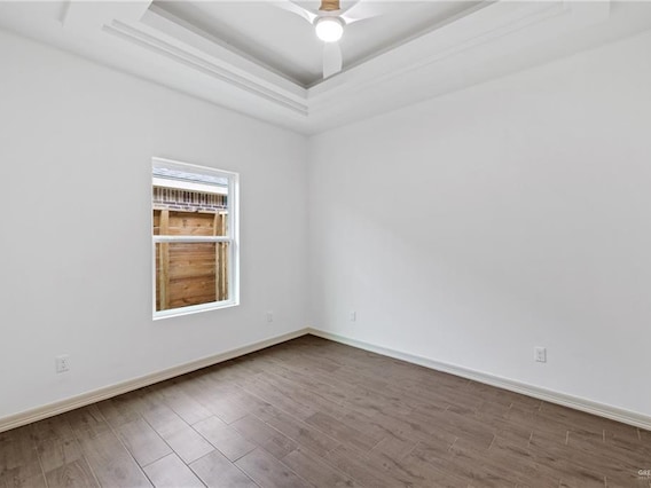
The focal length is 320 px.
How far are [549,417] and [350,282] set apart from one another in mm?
2263

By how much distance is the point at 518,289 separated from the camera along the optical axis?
2640 mm

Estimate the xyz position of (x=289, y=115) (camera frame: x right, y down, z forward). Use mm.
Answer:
(-398, -1448, 3619)

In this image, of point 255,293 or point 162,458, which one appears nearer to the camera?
point 162,458

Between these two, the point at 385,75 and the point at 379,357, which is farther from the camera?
the point at 379,357

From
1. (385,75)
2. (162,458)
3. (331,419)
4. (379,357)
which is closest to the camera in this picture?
(162,458)

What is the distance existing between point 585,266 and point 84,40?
157 inches

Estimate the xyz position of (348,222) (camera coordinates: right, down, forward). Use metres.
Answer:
(0.30, -0.26, 3.93)

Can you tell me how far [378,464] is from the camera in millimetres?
1835

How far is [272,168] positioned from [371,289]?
1.90 metres

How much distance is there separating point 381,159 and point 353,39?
1245 millimetres

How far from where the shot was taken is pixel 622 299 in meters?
2.19

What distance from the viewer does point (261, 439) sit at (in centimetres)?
209

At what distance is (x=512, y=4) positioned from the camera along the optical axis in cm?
203

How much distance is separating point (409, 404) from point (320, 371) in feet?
3.18

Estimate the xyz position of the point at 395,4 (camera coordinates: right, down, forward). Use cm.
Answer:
(51, -171, 227)

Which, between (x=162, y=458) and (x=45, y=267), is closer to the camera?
(x=162, y=458)

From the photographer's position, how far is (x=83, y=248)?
8.44 feet

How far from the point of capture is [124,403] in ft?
8.44

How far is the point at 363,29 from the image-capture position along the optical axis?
102 inches

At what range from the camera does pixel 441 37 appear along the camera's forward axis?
7.70ft

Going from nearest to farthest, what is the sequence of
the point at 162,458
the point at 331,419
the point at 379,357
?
the point at 162,458, the point at 331,419, the point at 379,357

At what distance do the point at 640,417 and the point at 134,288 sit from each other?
395 centimetres
